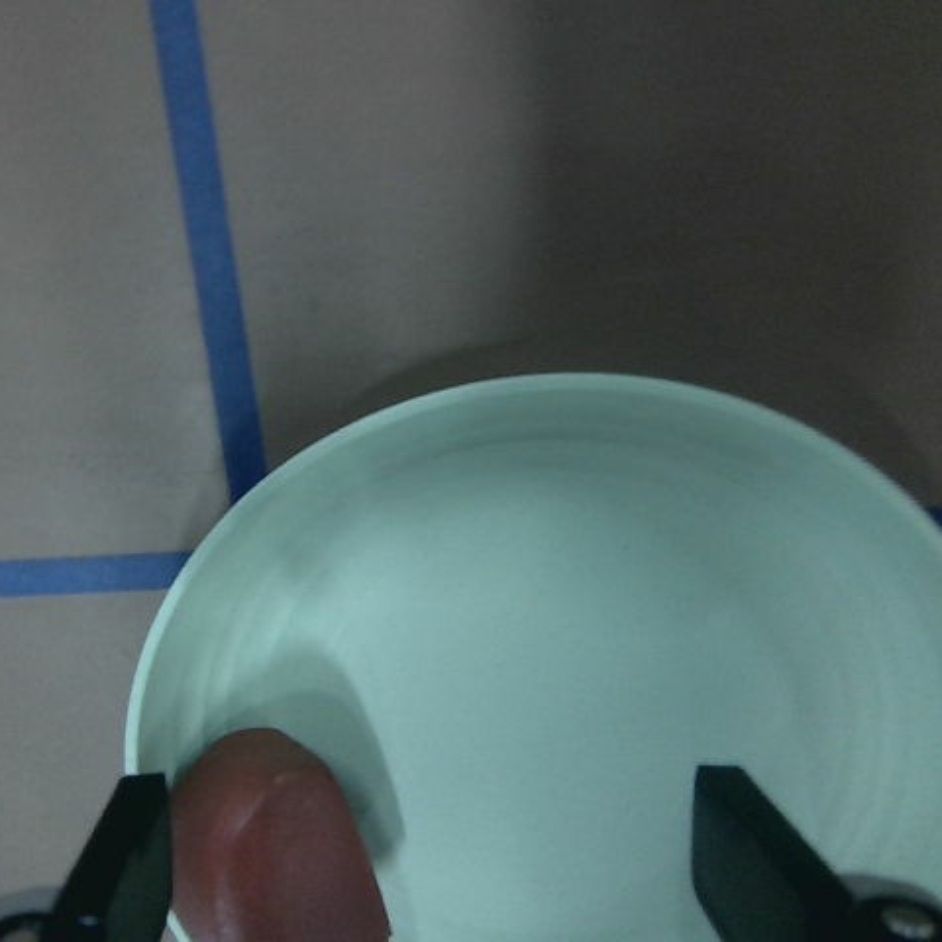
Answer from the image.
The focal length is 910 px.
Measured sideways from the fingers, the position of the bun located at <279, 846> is 28 millimetres to the left.
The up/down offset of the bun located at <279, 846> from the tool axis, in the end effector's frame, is 20 millimetres down.
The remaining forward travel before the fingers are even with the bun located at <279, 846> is 20 millimetres.
